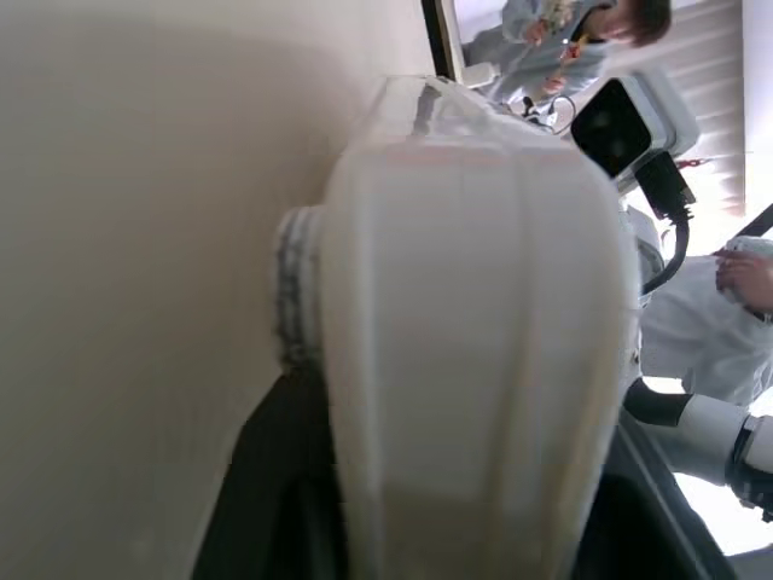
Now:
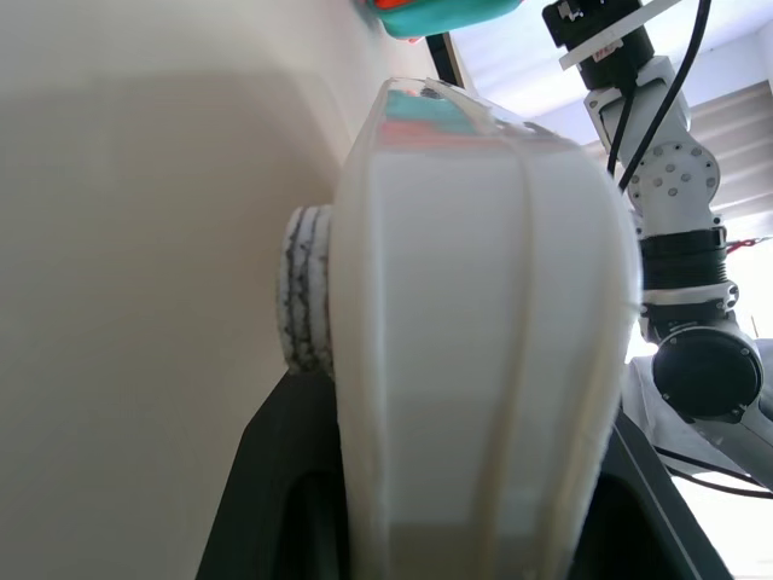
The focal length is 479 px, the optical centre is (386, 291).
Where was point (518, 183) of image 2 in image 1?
moved
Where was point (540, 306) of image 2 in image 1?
moved
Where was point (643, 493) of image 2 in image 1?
on the gripper
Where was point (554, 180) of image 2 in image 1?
moved
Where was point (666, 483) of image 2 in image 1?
on the gripper
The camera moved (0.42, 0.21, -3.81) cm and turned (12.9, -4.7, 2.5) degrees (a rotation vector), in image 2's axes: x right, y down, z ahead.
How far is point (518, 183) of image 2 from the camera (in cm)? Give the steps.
Same point in image 1: it moved, so can't triangulate
Depth by eye ≈ 5.8 cm
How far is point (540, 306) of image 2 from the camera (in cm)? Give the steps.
Same point in image 1: it moved, so can't triangulate
Depth by eye ≈ 5.7 cm
